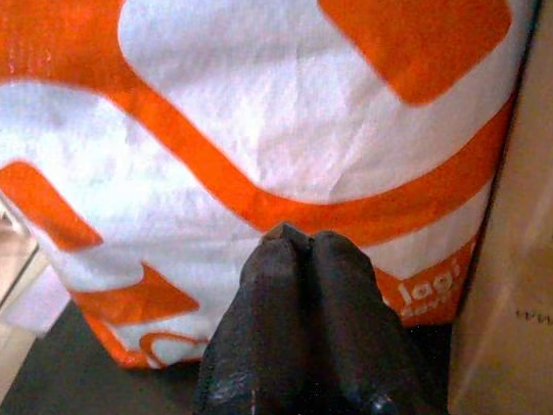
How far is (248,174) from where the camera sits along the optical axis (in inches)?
6.83

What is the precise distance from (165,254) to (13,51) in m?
0.108

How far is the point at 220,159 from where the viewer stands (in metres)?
0.172

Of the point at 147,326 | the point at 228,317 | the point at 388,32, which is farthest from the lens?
the point at 147,326

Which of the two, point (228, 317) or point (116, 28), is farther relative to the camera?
point (116, 28)

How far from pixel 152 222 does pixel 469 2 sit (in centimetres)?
15.4

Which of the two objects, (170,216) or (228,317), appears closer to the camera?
(228,317)

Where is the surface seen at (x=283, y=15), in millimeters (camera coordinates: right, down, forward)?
(2, -63, 136)

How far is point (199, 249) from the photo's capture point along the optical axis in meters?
0.204

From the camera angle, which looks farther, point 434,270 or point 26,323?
point 26,323

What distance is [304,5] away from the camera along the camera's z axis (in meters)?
0.136

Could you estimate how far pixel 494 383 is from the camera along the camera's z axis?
0.205 metres

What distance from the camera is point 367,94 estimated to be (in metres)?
0.153

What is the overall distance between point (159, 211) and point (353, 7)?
0.115 metres

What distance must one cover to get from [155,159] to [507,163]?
147 mm

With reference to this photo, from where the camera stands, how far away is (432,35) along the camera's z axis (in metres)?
0.148

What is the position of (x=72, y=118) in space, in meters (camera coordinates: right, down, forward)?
(-0.085, -0.037, 0.170)

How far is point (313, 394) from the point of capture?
6.0 centimetres

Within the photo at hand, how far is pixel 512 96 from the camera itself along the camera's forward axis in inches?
6.71

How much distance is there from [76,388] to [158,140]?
9.37 inches

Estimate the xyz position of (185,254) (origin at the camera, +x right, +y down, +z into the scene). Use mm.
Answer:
(-46, 23, 206)

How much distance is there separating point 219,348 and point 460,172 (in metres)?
0.156

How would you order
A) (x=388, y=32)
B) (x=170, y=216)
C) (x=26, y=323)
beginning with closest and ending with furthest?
(x=388, y=32) < (x=170, y=216) < (x=26, y=323)
